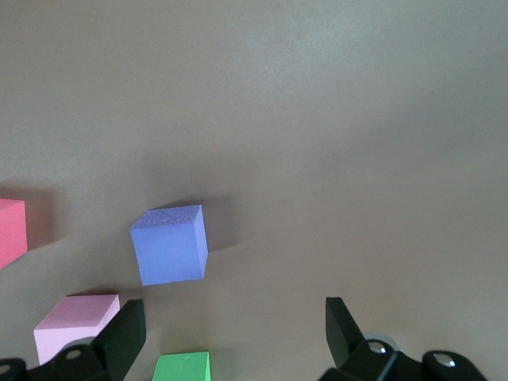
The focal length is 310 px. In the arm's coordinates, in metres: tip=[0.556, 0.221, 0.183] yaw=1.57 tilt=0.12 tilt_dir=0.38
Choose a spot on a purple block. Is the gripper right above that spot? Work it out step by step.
Purple block: at (168, 236)
Going straight down, the gripper lands at: (236, 207)
Offset right in the picture ~ -0.064 m
Offset up in the picture ~ -0.010 m
Picture right, in the arm's axes = (cos(yaw), sin(yaw)) = (cos(1.57), sin(1.57)) = (0.001, 1.000)
Picture up, in the arm's axes = (-sin(yaw), cos(yaw)) = (-1.000, 0.001)
Move = offset right * picture right + offset up * picture up = -0.064 * (0.001, 1.000) + (-0.010) * (-1.000, 0.001) = (0.010, -0.064) m
New position = tip + move = (0.556, 0.221) + (0.010, -0.064) = (0.566, 0.157) m
Distance to move = sqrt(0.010**2 + (-0.064)**2) = 0.065 m
Lined up (within 0.02 m)? 0.065 >= 0.02, so no
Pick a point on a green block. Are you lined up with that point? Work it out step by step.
Green block: at (182, 367)
Going straight down, the gripper lands at: (236, 207)
Offset right in the picture ~ -0.070 m
Offset up in the picture ~ -0.192 m
Picture right, in the arm's axes = (cos(yaw), sin(yaw)) = (cos(1.57), sin(1.57)) = (0.001, 1.000)
Picture up, in the arm's axes = (-sin(yaw), cos(yaw)) = (-1.000, 0.001)
Move = offset right * picture right + offset up * picture up = -0.070 * (0.001, 1.000) + (-0.192) * (-1.000, 0.001) = (0.192, -0.070) m
New position = tip + move = (0.556, 0.221) + (0.192, -0.070) = (0.748, 0.151) m
Distance to move = sqrt(0.192**2 + (-0.070)**2) = 0.204 m
Lined up (within 0.02 m)? 0.204 >= 0.02, so no
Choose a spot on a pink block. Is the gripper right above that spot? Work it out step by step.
Pink block: at (78, 317)
Going straight down, the gripper lands at: (236, 207)
Offset right in the picture ~ -0.168 m
Offset up in the picture ~ -0.103 m
Picture right, in the arm's axes = (cos(yaw), sin(yaw)) = (cos(1.57), sin(1.57)) = (0.001, 1.000)
Picture up, in the arm's axes = (-sin(yaw), cos(yaw)) = (-1.000, 0.001)
Move = offset right * picture right + offset up * picture up = -0.168 * (0.001, 1.000) + (-0.103) * (-1.000, 0.001) = (0.103, -0.168) m
New position = tip + move = (0.556, 0.221) + (0.103, -0.168) = (0.659, 0.053) m
Distance to move = sqrt(0.103**2 + (-0.168)**2) = 0.197 m
Lined up (within 0.02 m)? 0.197 >= 0.02, so no
